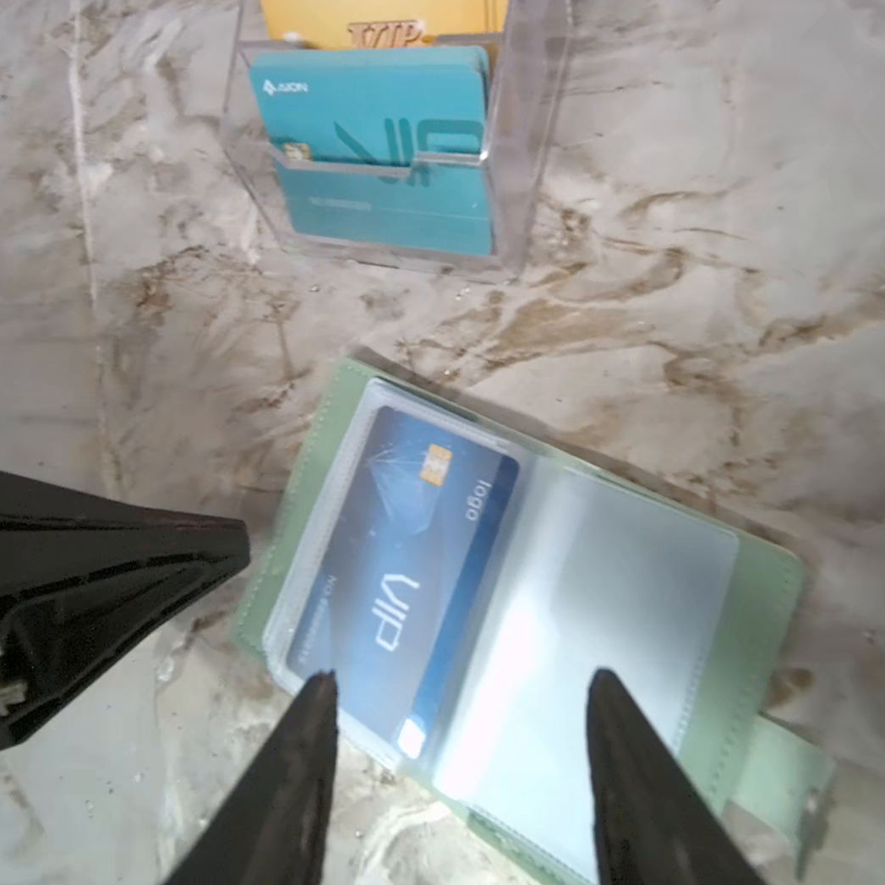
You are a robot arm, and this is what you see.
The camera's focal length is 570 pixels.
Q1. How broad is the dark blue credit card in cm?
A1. 5.2 cm

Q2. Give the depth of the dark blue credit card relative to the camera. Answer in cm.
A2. 17.7 cm

